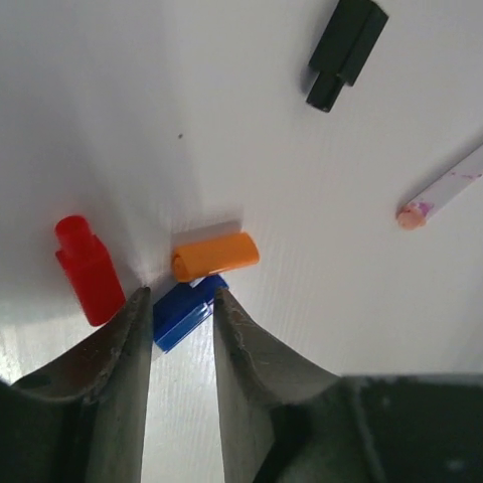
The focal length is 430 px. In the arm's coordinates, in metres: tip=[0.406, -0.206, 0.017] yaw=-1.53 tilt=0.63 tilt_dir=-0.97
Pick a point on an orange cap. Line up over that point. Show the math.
Orange cap: pixel (223, 254)
Where the gripper would land: (177, 290)
Gap right in the picture ≈ 0.016 m
Gap up in the picture ≈ 0.011 m
Picture right, in the arm's axes = (cos(yaw), sin(yaw)) = (cos(-1.53), sin(-1.53)) = (0.041, -0.999)
Picture up, in the arm's axes = (-sin(yaw), cos(yaw)) = (0.999, 0.041)
Move = gap right × picture right + gap up × picture up = 0.016 × (0.041, -0.999) + 0.011 × (0.999, 0.041) = (0.012, -0.016) m
Goal = tip + move = (0.406, -0.206) + (0.012, -0.016) = (0.418, -0.222) m
Distance to move = √(0.012² + (-0.016)²) = 0.02000 m
Lined up before moving (within 0.02 m)? 0.02000 ≥ 0.02, so no
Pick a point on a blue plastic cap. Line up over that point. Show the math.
Blue plastic cap: pixel (182, 307)
Where the gripper would land: (177, 290)
Gap right in the picture ≈ 0.001 m
Gap up in the picture ≈ -0.006 m
Picture right, in the arm's axes = (cos(yaw), sin(yaw)) = (cos(-1.53), sin(-1.53)) = (0.041, -0.999)
Picture up, in the arm's axes = (-sin(yaw), cos(yaw)) = (0.999, 0.041)
Move = gap right × picture right + gap up × picture up = 0.001 × (0.041, -0.999) + (-0.006) × (0.999, 0.041) = (-0.006, -0.001) m
Goal = tip + move = (0.406, -0.206) + (-0.006, -0.001) = (0.400, -0.207) m
Distance to move = √((-0.006)² + (-0.001)²) = 0.006 m
Lined up before moving (within 0.02 m)? 0.006 < 0.02, so yes
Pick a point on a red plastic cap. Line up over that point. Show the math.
Red plastic cap: pixel (85, 261)
Where the gripper would land: (177, 290)
Gap right in the picture ≈ -0.032 m
Gap up in the picture ≈ 0.027 m
Picture right, in the arm's axes = (cos(yaw), sin(yaw)) = (cos(-1.53), sin(-1.53)) = (0.041, -0.999)
Picture up, in the arm's axes = (-sin(yaw), cos(yaw)) = (0.999, 0.041)
Move = gap right × picture right + gap up × picture up = -0.032 × (0.041, -0.999) + 0.027 × (0.999, 0.041) = (0.026, 0.033) m
Goal = tip + move = (0.406, -0.206) + (0.026, 0.033) = (0.432, -0.173) m
Distance to move = √(0.026² + 0.033²) = 0.042 m
Lined up before moving (within 0.02 m)? 0.042 ≥ 0.02, so no
